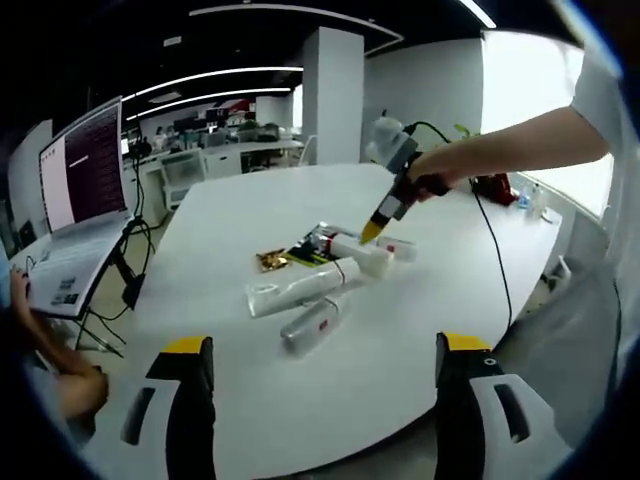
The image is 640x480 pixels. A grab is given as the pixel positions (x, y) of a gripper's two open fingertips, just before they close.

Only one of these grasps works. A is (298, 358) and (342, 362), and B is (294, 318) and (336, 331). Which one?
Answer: B

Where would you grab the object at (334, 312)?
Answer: [[282, 319], [326, 349]]

